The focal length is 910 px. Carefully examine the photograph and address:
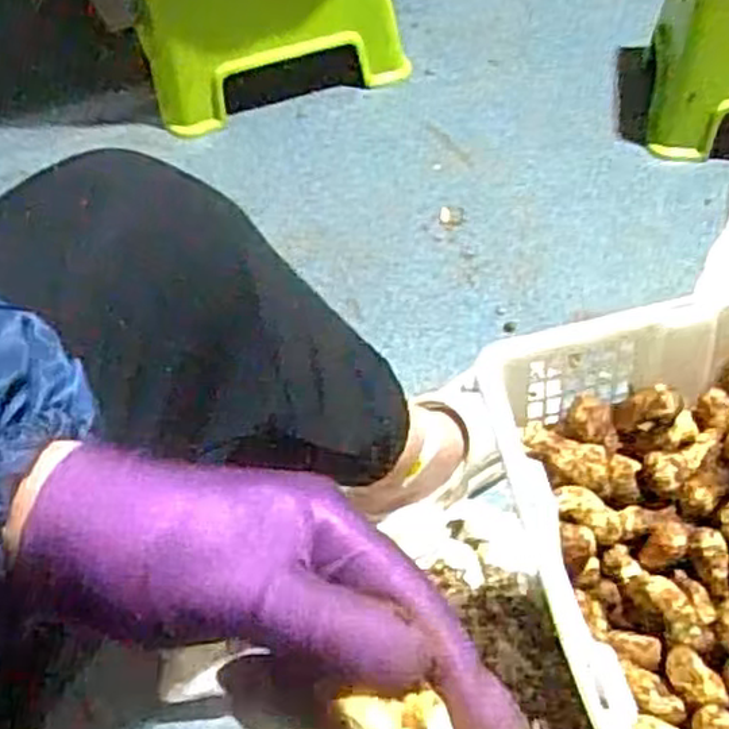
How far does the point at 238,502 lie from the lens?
0.892ft

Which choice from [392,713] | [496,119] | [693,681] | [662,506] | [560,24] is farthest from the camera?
[560,24]

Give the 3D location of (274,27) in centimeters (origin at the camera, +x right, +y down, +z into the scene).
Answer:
(-12.5, -47.3, 127.2)

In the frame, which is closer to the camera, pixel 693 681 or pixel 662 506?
pixel 693 681

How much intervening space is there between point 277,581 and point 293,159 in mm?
1034

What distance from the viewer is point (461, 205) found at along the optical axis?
115.8 cm

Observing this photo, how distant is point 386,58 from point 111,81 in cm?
41.3

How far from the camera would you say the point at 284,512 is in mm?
271

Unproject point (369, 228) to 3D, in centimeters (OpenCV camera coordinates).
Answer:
(0.7, -17.1, 113.8)

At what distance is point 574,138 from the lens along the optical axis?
1228 millimetres

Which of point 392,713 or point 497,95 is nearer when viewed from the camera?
point 392,713

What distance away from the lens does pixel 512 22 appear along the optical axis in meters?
1.40

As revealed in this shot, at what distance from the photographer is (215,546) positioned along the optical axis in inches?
10.34

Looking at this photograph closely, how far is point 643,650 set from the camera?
22.05 inches

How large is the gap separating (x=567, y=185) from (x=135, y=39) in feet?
2.16

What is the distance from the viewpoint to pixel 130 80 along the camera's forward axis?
1.36 meters

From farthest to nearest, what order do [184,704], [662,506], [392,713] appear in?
[184,704], [662,506], [392,713]

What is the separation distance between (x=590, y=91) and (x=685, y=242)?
0.34 metres

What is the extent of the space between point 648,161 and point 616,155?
45 millimetres

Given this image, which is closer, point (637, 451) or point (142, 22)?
point (637, 451)

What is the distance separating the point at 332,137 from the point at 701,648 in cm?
91.1

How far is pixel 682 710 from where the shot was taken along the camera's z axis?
0.53 m

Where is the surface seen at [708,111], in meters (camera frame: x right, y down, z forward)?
(0.440, -0.325, 1.122)
